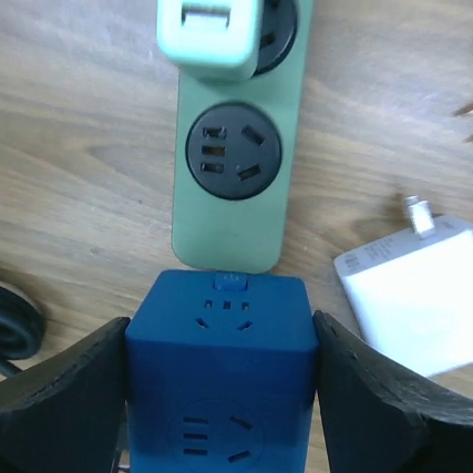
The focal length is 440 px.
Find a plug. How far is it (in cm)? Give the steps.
Location: (417, 283)
Endpoints: (399, 232), (443, 371)
Apparent span = √((443 - 399)² + (371 - 232)²) = 146 px
True span ≈ 6.3 cm
Distance = focal length · true span / apparent span = 440 · 6.3 / 146 = 19.0 cm
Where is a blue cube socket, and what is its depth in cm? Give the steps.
Location: (222, 343)
Endpoints: (130, 376), (313, 389)
Apparent span = √((313 - 130)² + (389 - 376)²) = 183 px
True span ≈ 5.5 cm
Distance = focal length · true span / apparent span = 440 · 5.5 / 183 = 13.2 cm
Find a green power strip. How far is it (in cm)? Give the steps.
Location: (225, 235)
Endpoints: (177, 124), (296, 139)
Apparent span = √((296 - 177)² + (139 - 124)²) = 120 px
True span ≈ 4.5 cm
Distance = focal length · true span / apparent span = 440 · 4.5 / 120 = 16.5 cm
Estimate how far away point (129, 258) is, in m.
0.214
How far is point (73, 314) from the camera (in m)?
0.226
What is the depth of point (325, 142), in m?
0.190
